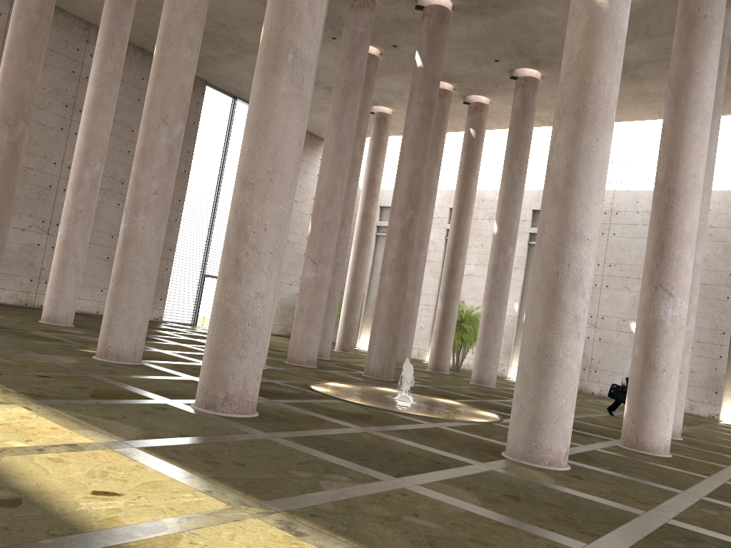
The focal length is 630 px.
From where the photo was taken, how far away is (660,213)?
11.3 metres

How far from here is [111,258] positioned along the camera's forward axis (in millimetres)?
24490

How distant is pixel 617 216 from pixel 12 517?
82.0 ft

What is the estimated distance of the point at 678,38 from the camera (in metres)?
11.6

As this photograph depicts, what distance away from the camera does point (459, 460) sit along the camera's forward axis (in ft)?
24.8

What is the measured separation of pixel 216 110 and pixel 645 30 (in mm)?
17742

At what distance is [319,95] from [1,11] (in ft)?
38.3

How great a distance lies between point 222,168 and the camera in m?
28.5

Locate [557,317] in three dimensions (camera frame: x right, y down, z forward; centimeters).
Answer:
(247, 56, 811)

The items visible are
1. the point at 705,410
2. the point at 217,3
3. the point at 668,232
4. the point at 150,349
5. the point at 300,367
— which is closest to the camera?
the point at 668,232

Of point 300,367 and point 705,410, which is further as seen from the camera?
point 705,410

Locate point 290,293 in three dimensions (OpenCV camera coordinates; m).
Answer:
(-3.81, 1.00, 32.35)

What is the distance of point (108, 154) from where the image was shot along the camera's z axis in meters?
24.0

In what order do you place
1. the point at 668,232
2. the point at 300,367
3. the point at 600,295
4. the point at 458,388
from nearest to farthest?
the point at 668,232, the point at 300,367, the point at 458,388, the point at 600,295

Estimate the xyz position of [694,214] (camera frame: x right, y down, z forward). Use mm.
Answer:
(5769, -1046, 11110)

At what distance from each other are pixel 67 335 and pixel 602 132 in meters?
12.3

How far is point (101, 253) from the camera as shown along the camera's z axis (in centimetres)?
2412

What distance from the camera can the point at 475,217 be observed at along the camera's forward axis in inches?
1146

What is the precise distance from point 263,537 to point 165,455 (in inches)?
76.3

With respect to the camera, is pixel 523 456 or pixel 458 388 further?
pixel 458 388

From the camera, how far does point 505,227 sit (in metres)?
20.6

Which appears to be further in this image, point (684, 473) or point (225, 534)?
point (684, 473)

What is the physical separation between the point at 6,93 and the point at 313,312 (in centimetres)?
867
